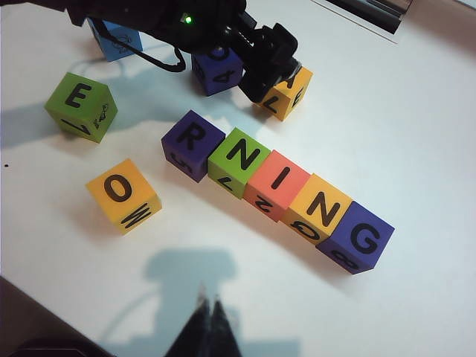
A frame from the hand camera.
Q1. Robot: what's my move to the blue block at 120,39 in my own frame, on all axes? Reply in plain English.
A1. The fingertips will meet the blue block at 120,39 after a gripper-frame move of 0.154 m to the left, 0.006 m up and 0.393 m forward.

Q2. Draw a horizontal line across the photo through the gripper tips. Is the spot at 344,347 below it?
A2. Yes.

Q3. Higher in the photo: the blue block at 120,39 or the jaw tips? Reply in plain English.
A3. The blue block at 120,39 is higher in the photo.

